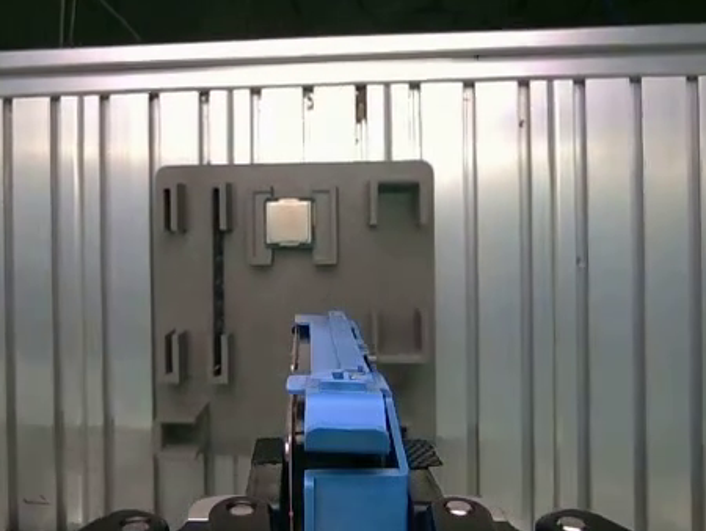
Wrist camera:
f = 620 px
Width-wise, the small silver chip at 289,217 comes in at thirty-three millimetres.
